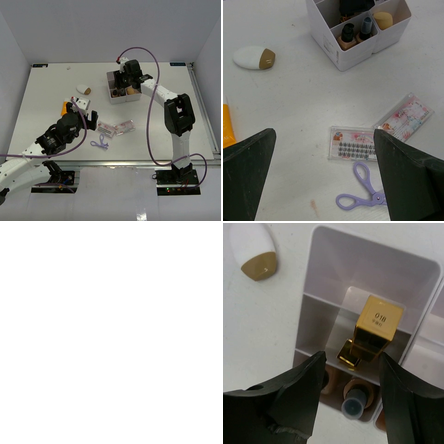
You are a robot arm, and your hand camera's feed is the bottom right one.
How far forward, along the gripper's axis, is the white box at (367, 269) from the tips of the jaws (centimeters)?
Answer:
About 6.8 cm
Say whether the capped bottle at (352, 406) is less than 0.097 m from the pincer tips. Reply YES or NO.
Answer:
YES
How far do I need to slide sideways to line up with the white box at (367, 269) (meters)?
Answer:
Right by 0.014 m
